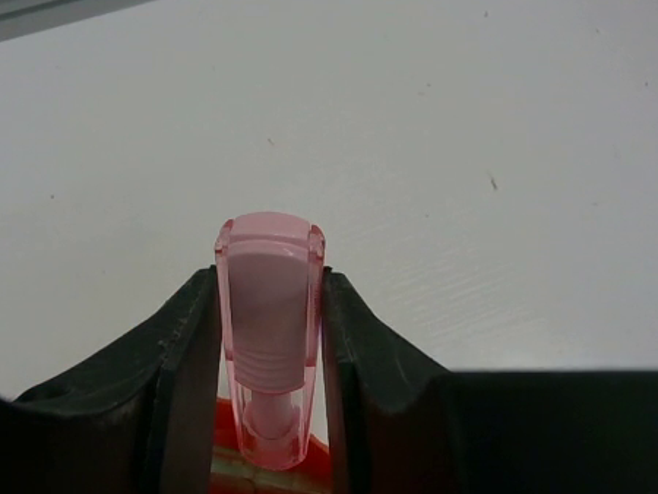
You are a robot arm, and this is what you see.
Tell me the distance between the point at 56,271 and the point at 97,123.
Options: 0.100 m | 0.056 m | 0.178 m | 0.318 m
0.100 m
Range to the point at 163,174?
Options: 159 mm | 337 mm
337 mm
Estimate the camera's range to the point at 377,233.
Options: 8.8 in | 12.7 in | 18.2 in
12.7 in
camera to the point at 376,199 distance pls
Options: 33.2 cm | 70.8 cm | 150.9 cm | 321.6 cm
33.2 cm
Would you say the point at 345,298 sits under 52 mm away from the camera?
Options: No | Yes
No
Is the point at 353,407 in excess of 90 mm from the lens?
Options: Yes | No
No
